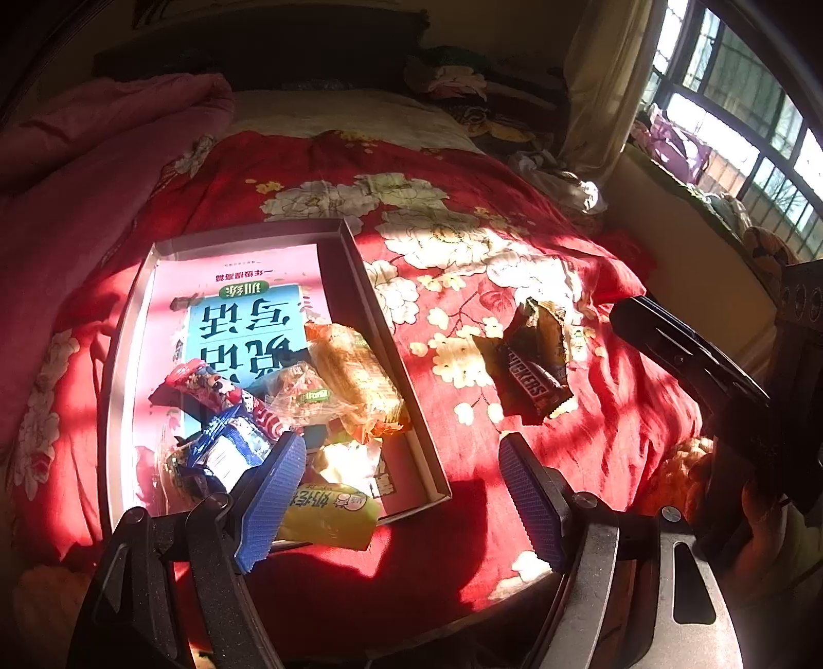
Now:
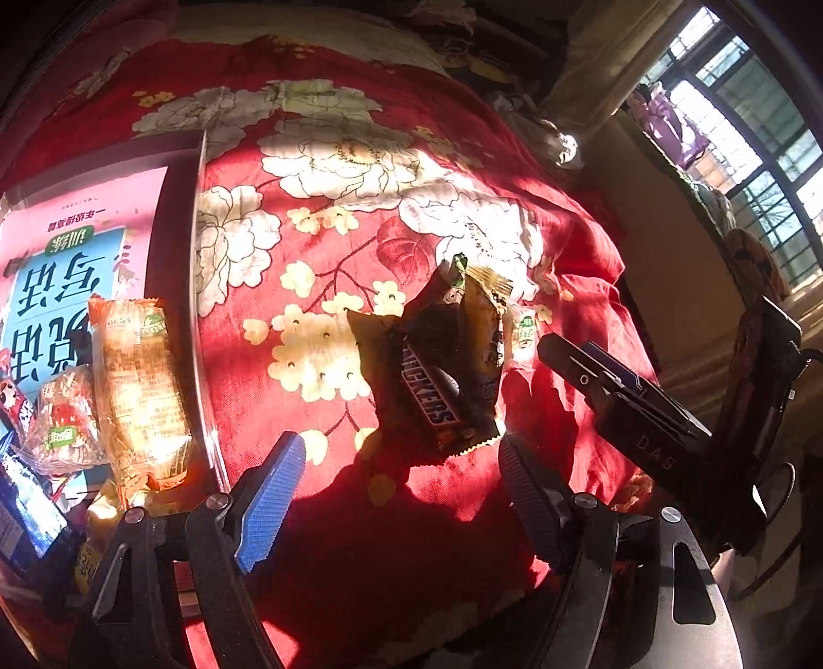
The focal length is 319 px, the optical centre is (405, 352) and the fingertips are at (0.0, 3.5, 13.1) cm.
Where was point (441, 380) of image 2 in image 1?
[534, 369]
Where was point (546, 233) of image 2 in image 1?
[581, 276]
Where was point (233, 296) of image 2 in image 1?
[399, 329]
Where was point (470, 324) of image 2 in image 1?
[544, 336]
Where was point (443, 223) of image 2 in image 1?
[515, 278]
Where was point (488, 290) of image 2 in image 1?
[552, 312]
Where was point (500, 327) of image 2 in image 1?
[563, 333]
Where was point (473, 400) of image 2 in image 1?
[554, 379]
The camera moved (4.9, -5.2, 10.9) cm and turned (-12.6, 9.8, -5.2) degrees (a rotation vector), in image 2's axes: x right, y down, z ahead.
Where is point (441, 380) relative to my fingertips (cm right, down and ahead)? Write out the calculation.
Same point in image 1: (534, 369)
Lens distortion: small
With the camera's turn undone = (534, 369) rotated by (12.6, -9.8, 5.2) degrees = (476, 308)
Parallax in y = 308 - 380 = -72 px
Pixels from centre = 308 - 352 = -44 px
Depth = (focal length × move down - pixels from centre × move ahead) / parallax = (319 × (-5.2) - (-44) × 10.9) / (-72) = (-1658.8 - (-479.6)) / (-72) = -1179.2 / (-72) = 16.4 cm
Right of the camera = (x - centre x) × depth / focal length = (441 - 405) × 16.4 / 319 = 1.9 cm
Down from the camera = (y - centre y) × depth / focal length = (380 - 352) × 16.4 / 319 = 1.4 cm
From the fingertips = (right, down, depth) - fingertips = (1.9, 1.4, 16.4) - (0.0, 3.5, 13.1) = (1.9, -2.1, 3.3) cm
If I closed now, would that point be between the fingertips? no
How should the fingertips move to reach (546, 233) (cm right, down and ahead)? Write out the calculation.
Same point in image 1: (581, 276)
Lens distortion: too large to triangulate
Depth ≈ 27.4 cm
Right of the camera ≈ 13.8 cm
Down from the camera ≈ -11.6 cm
From the fingertips = (right, down, depth) - fingertips = (13.8, -11.6, 27.4) - (0.0, 3.5, 13.1) = (13.8, -15.1, 14.3) cm
If I closed now, would that point be between the fingertips? no
